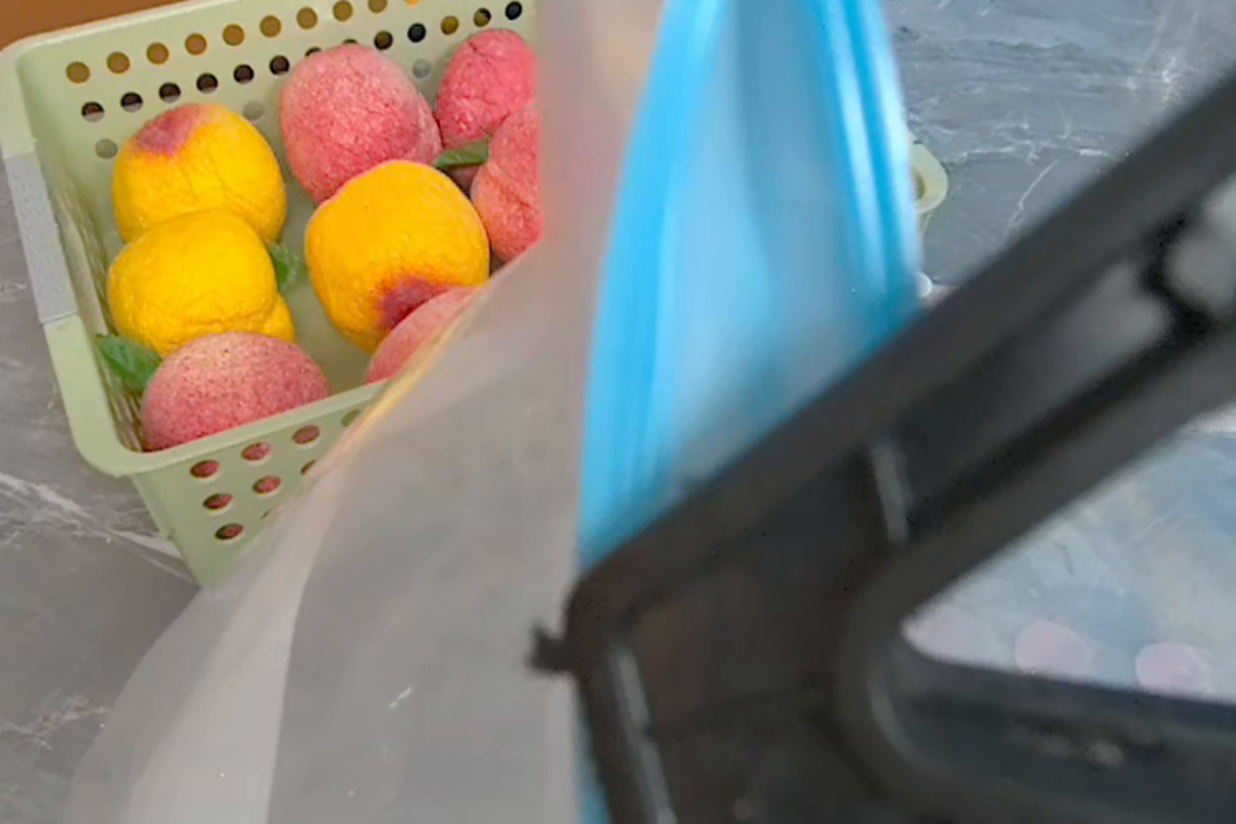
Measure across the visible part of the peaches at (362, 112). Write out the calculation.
Real span ≈ 5.6 cm
Opposite edges: (283, 140), (419, 93)
Span in the image = √((419 - 283)² + (140 - 93)²) = 144 px
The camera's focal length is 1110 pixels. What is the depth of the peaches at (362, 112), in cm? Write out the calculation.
Depth = focal length · real span / span in the image = 1110 · 5.6 / 144 = 43.2 cm
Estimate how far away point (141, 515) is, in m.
0.394
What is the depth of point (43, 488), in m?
0.399
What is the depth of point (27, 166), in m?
0.370
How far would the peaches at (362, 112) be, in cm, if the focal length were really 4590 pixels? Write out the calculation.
Depth = focal length · real span / span in the image = 4590 · 5.6 / 144 = 178.5 cm
